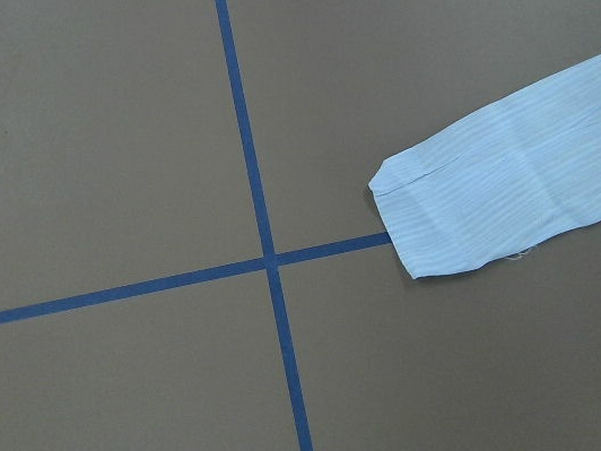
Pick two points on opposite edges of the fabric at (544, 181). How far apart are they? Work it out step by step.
Real size: about 12.3 cm
Edge pixels: (505, 98), (567, 230)
Size in pixels = sqrt((567 - 505)^2 + (230 - 98)^2) = 146 px
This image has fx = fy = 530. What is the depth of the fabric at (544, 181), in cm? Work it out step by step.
Depth = focal length * real size / size in pixels = 530 * 12.3 / 146 = 44.7 cm
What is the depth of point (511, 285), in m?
0.430
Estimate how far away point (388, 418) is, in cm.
41.4
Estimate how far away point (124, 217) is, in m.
0.450
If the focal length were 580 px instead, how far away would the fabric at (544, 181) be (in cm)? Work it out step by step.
Depth = focal length * real size / size in pixels = 580 * 12.3 / 146 = 48.9 cm
